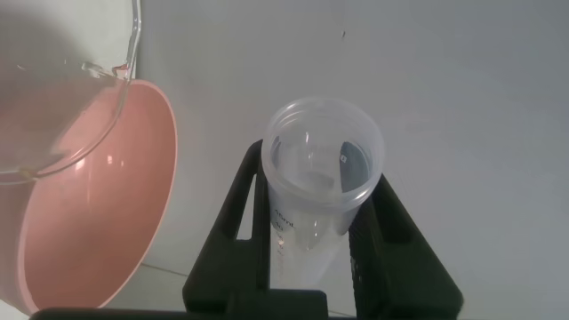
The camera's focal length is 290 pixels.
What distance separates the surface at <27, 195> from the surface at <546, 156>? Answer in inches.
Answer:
16.0 inches
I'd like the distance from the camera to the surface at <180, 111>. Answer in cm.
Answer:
Somewhere near 30.1 centimeters.
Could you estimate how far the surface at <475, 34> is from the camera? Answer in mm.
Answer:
It's 258 millimeters away.
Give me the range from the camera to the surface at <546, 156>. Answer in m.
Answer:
Approximately 0.288 meters.
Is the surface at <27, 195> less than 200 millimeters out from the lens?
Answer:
yes
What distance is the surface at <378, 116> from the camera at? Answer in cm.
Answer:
I'd estimate 28.7 centimeters.
